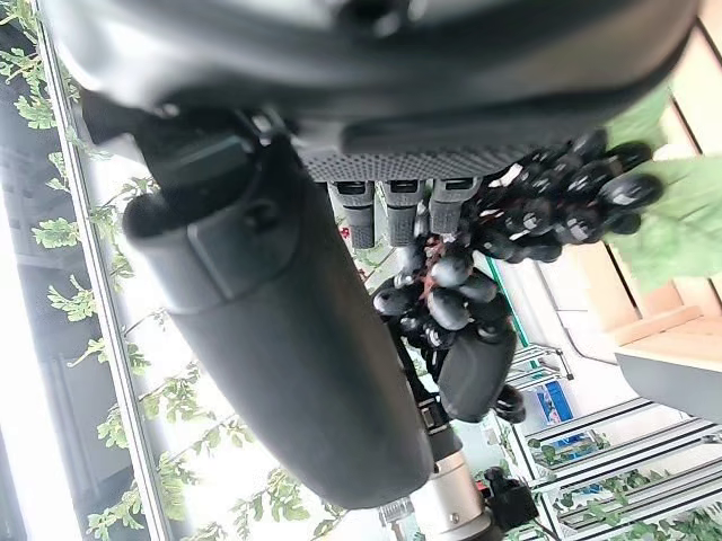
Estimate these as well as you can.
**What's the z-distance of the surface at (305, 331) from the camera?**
approx. 3 inches

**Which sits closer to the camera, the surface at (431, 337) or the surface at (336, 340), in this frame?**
the surface at (336, 340)

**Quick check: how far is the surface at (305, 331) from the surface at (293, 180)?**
approx. 1 inch

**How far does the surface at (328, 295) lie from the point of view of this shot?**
approx. 3 inches

